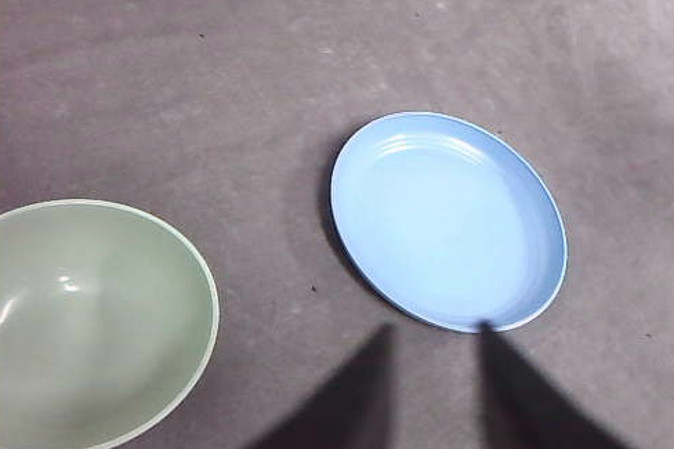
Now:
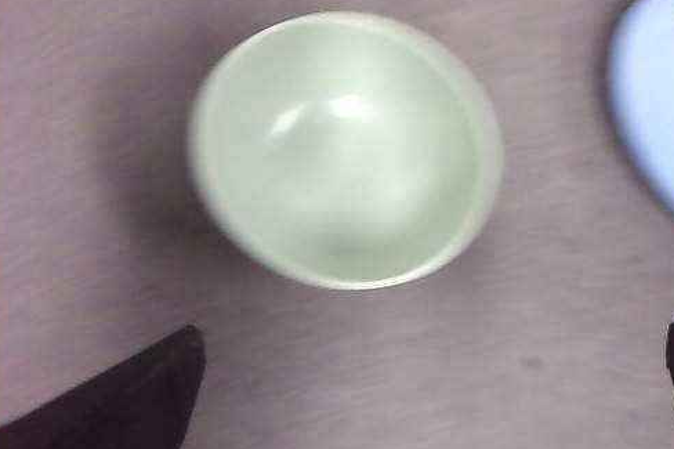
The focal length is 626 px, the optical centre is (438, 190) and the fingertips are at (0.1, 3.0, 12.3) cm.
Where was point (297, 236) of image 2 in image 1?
[32, 423]
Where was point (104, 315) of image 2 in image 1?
out of view
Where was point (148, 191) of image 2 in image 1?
out of view
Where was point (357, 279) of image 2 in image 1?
[99, 443]
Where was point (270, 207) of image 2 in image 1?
out of view
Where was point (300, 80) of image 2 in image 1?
[14, 273]
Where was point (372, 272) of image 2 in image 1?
[114, 433]
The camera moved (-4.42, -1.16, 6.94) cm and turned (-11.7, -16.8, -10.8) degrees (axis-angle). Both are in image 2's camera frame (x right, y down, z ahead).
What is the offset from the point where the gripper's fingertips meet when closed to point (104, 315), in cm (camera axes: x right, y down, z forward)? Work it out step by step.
Same point in image 1: out of view, so can't triangulate
Estimated depth ≈ 30.0 cm
Right of the camera = (x - centre x) · depth / focal length = (104 - 438) · 30.0 / 626 = -16.0 cm
Down from the camera = (y - centre y) · depth / focal length = (315 - 190) · 30.0 / 626 = 6.0 cm
From the fingertips = (right, down, depth) - fingertips = (-16.0, 6.0, 30.0) - (0.1, 3.0, 12.3) = (-16.1, 3.0, 17.7) cm
Would closing now pinch that exact spot? no
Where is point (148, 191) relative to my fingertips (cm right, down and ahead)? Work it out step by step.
Same point in image 1: out of view, so can't triangulate
Estimated depth ≈ 32.4 cm
Right of the camera = (x - centre x) · depth / focal length = (148 - 438) · 32.4 / 626 = -15.0 cm
Down from the camera = (y - centre y) · depth / focal length = (191 - 190) · 32.4 / 626 = 0.1 cm
From the fingertips = (right, down, depth) - fingertips = (-15.0, 0.1, 32.4) - (0.1, 3.0, 12.3) = (-15.1, -2.9, 20.1) cm
Would closing now pinch that exact spot? no
